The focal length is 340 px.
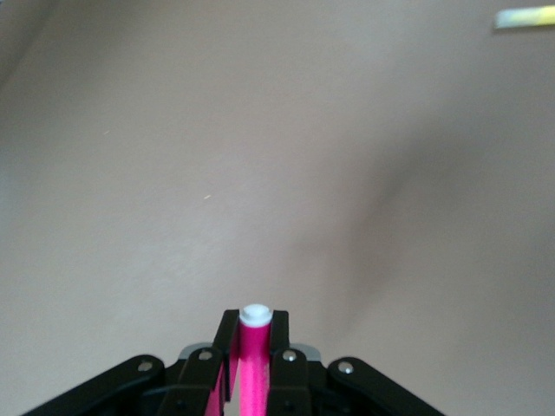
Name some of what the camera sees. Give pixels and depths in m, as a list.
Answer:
- pen (252, 359): 0.143 m

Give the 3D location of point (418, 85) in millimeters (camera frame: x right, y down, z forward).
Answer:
(144, -128, 345)

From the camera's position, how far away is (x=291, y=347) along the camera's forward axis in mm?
130

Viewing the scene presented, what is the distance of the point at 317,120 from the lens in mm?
355

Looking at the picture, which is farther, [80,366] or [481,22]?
[80,366]

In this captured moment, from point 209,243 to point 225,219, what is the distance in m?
0.033

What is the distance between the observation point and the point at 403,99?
347 millimetres

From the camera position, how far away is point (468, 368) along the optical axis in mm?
370

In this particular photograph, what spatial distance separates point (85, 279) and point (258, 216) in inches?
8.57

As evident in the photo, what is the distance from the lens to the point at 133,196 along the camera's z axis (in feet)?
1.231

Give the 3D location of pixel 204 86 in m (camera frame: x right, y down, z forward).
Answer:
(-0.081, -0.132, 0.359)

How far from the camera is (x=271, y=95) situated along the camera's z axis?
0.356m

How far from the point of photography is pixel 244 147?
0.363 metres

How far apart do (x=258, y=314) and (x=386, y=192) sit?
0.832 feet

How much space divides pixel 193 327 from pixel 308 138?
0.819ft

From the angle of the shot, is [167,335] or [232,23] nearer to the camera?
[232,23]

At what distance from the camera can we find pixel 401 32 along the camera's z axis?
0.341 meters

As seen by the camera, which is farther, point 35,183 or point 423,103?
point 35,183
